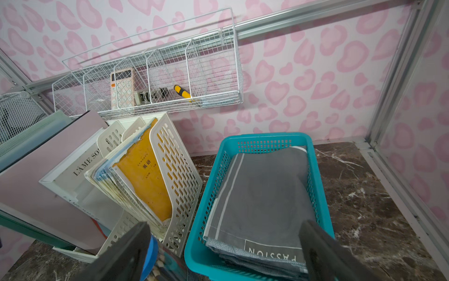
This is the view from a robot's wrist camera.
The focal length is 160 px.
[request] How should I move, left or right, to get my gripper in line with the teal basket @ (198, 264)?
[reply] Left
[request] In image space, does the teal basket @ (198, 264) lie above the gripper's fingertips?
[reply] No
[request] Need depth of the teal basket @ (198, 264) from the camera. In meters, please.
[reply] 0.284 metres
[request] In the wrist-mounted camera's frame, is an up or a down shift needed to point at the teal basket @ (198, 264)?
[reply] Down
